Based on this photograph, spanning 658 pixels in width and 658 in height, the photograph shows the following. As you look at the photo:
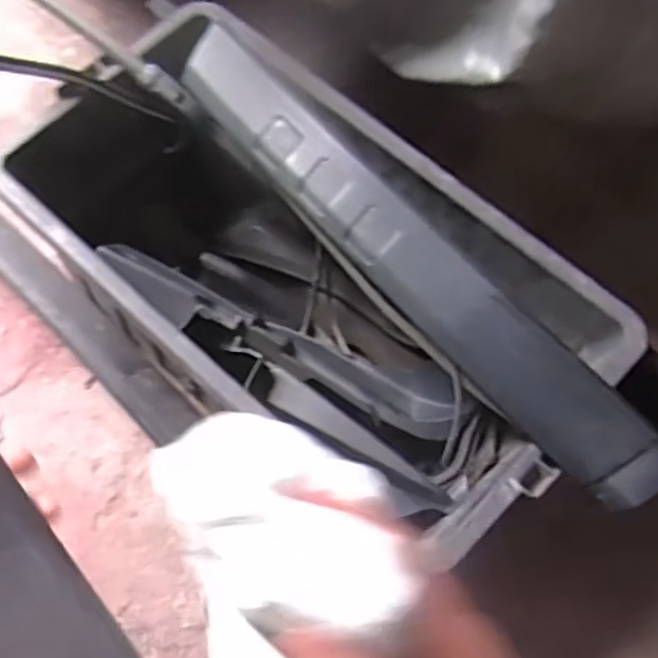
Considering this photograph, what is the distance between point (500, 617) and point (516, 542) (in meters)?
0.083

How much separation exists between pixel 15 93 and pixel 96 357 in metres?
0.480

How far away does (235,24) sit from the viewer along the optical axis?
762mm

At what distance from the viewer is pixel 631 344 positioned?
65.1cm

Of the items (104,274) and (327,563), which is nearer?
(327,563)

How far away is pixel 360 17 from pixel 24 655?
0.680 meters

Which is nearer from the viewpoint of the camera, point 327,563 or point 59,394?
point 327,563

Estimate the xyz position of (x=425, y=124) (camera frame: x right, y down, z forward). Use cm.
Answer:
(13.7, -30.2, 113.5)

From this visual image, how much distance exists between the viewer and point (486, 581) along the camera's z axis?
0.727 metres

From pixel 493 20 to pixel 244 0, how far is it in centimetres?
65.6

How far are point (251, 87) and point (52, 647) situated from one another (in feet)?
1.922

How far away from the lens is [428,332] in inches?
24.89

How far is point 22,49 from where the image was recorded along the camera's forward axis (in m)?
1.033

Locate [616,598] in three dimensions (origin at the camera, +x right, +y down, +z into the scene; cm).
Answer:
(30.2, 29.0, 74.4)

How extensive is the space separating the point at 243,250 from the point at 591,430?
18.85 inches

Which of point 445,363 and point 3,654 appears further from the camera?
point 445,363

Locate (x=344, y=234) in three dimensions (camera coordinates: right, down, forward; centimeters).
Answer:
(1.0, -8.5, 66.4)

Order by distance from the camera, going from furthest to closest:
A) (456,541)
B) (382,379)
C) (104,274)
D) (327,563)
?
(382,379) → (104,274) → (456,541) → (327,563)

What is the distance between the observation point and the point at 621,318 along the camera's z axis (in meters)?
0.659

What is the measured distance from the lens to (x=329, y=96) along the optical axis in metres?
0.730

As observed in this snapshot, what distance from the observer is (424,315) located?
631 millimetres

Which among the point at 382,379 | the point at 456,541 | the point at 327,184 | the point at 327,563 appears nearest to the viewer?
the point at 327,563

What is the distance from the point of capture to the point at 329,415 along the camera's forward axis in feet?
2.193
